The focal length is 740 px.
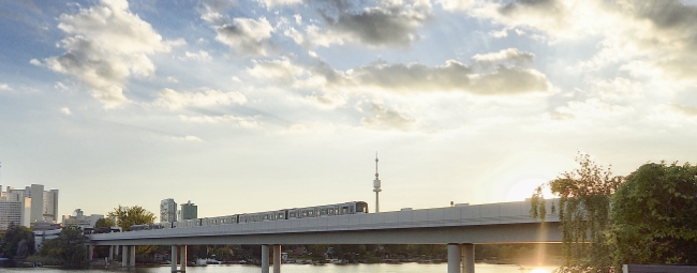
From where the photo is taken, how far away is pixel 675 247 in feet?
85.8

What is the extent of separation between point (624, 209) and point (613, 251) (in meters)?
3.14

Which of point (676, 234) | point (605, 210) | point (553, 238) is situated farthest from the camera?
point (553, 238)

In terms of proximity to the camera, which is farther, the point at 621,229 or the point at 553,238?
the point at 553,238

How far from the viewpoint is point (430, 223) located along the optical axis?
5826cm

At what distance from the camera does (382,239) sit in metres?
69.0

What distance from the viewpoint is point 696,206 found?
25987 millimetres

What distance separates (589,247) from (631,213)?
9170 millimetres

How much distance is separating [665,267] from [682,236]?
13.4ft

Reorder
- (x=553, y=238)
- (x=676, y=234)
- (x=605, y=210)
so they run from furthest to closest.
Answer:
(x=553, y=238) > (x=605, y=210) > (x=676, y=234)

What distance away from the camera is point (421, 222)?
59.3 meters

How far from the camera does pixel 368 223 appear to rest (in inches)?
2647

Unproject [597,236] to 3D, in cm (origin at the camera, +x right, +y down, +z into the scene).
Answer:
(1127, 449, 3483)

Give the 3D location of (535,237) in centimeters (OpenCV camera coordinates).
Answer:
(1231, 662, 5048)

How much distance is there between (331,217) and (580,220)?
39242 millimetres

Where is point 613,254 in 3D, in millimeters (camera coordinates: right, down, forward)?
(9630, 4267, 28041)

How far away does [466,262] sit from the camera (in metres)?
60.0

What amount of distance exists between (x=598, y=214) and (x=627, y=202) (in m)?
9.19

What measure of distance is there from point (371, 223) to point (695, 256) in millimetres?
41790

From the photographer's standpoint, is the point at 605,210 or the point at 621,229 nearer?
the point at 621,229

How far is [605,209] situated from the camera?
117 ft

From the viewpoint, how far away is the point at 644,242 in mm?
26229
